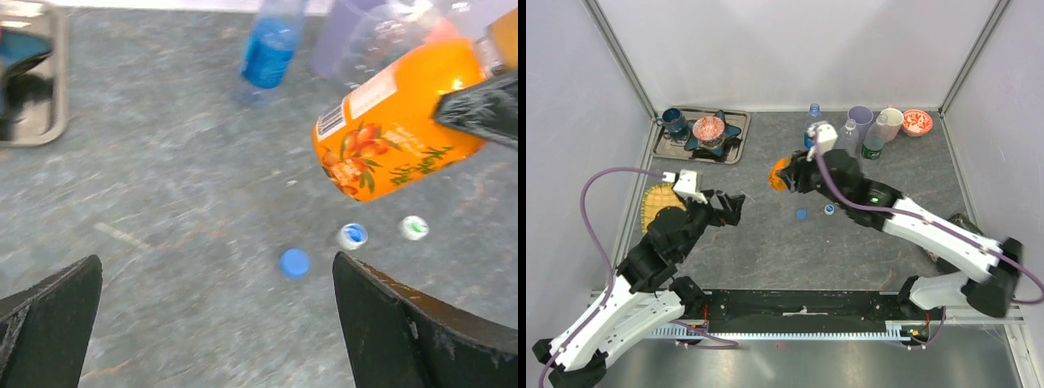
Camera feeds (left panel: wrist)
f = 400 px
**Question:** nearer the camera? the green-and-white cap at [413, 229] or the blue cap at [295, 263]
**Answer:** the blue cap

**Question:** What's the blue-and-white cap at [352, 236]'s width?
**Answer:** 4 cm

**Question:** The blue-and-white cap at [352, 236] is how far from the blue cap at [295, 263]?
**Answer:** 9 cm

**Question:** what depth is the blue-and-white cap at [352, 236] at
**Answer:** 50 cm

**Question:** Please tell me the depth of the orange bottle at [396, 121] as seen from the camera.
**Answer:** 20 cm

